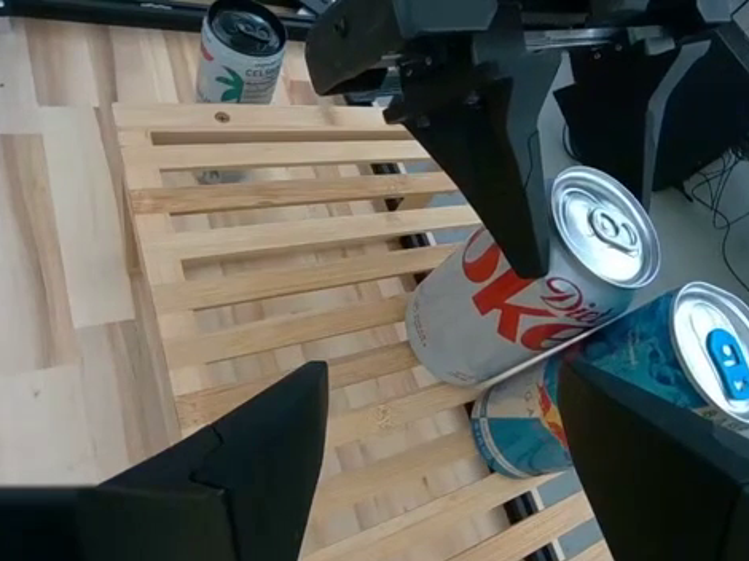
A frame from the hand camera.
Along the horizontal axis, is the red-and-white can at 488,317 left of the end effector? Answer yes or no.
no
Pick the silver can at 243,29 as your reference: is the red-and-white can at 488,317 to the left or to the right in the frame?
right
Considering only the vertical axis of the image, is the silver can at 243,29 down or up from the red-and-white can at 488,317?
up
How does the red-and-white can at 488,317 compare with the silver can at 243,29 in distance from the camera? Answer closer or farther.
closer
